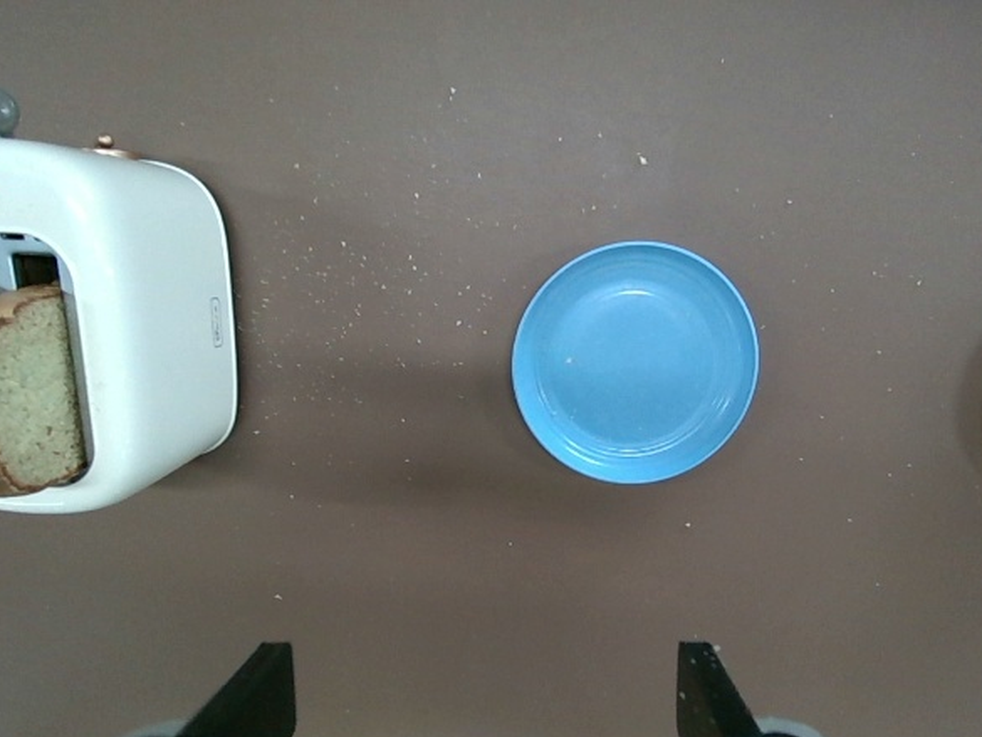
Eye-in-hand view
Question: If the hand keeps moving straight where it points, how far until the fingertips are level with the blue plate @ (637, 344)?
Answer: The fingertips would come level with the blue plate after a forward move of 14.9 inches.

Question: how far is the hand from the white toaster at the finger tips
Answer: The straight-line distance between the gripper tips and the white toaster is 14.2 inches.

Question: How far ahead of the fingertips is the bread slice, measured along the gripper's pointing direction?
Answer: The approach-axis offset between the TCP and the bread slice is 7.7 inches.

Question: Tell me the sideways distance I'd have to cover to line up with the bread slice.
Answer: Lining my fingers up with the bread slice takes a sideways move of 10.4 inches to the left.

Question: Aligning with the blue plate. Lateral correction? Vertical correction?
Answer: To face the blue plate head-on, the hand should translate 3.9 inches to the right and 3.3 inches up.

